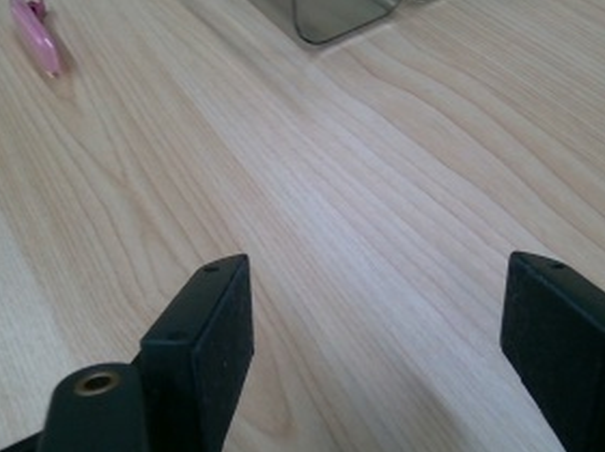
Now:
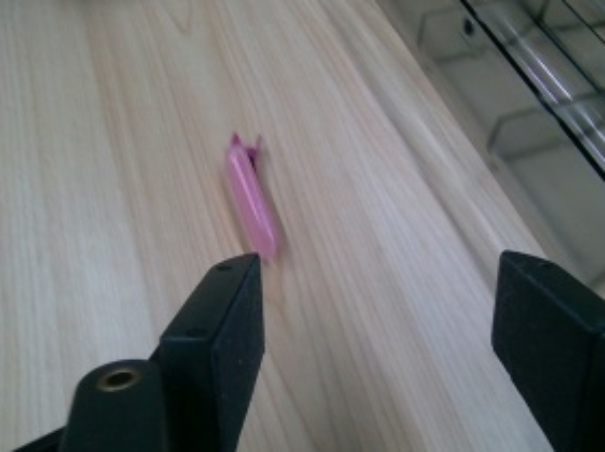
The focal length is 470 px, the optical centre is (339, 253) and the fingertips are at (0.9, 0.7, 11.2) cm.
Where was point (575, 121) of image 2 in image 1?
out of view
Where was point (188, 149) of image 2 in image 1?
out of view
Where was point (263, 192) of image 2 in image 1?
[51, 34]
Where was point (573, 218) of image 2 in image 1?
out of view
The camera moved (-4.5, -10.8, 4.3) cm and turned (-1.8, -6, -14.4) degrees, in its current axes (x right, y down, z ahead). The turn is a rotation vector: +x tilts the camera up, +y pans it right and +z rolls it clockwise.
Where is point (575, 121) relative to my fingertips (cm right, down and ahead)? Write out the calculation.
Match in image 1: out of view, so can't triangulate
Estimated depth ≈ 18.2 cm
Right of the camera = (x - centre x) · depth / focal length = (575 - 339) · 18.2 / 470 = 9.1 cm
Down from the camera = (y - centre y) · depth / focal length = (121 - 253) · 18.2 / 470 = -5.1 cm
From the fingertips = (right, down, depth) - fingertips = (9.1, -5.1, 18.2) - (0.9, 0.7, 11.2) = (8.2, -5.8, 7.0) cm
Between the fingers? no
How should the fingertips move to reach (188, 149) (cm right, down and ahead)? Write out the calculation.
Match in image 1: out of view, so can't triangulate
Estimated depth ≈ 18.0 cm
Right of the camera = (x - centre x) · depth / focal length = (188 - 339) · 18.0 / 470 = -5.8 cm
Down from the camera = (y - centre y) · depth / focal length = (149 - 253) · 18.0 / 470 = -4.0 cm
From the fingertips = (right, down, depth) - fingertips = (-5.8, -4.0, 18.0) - (0.9, 0.7, 11.2) = (-6.7, -4.7, 6.8) cm
Between the fingers? no
